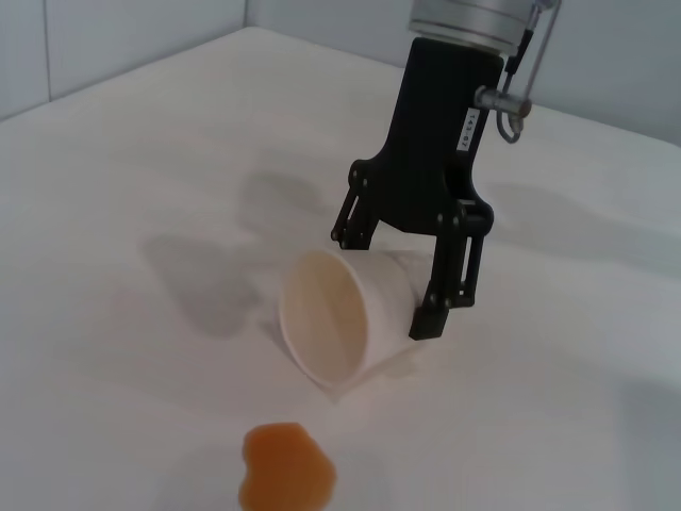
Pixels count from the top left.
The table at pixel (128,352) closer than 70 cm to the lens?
yes
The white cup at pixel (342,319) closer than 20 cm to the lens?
no
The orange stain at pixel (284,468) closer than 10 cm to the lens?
no
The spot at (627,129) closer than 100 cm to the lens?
yes
